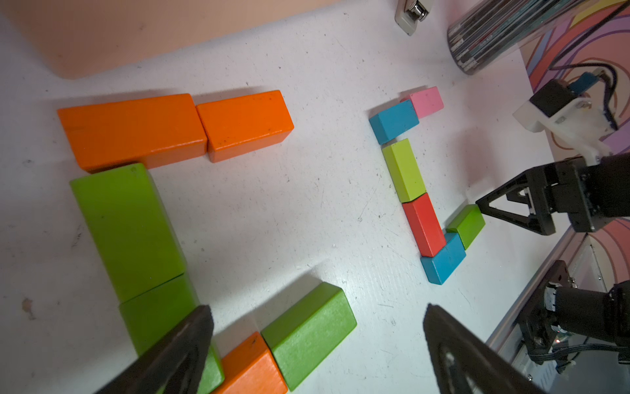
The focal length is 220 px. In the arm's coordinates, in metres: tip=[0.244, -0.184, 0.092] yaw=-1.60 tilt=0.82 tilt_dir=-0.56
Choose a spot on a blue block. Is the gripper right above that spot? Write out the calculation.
Blue block: at (443, 261)
Where the gripper would land: (265, 287)
Error right in the picture ≈ 0.191 m
Error up in the picture ≈ 0.012 m
Picture right, in the arm's axes = (cos(yaw), sin(yaw)) = (cos(-1.60), sin(-1.60)) = (-0.029, -1.000)
Picture up, in the arm's axes = (-sin(yaw), cos(yaw)) = (1.000, -0.029)
Move = error right × picture right + error up × picture up = 0.191 × (-0.029, -1.000) + 0.012 × (1.000, -0.029) = (0.006, -0.191) m
New position = tip + move = (0.244, -0.184) + (0.006, -0.191) = (0.250, -0.375) m
Distance to move = √(0.006² + (-0.191)²) = 0.191 m
Lined up (within 0.02 m)? 0.191 ≥ 0.02, so no
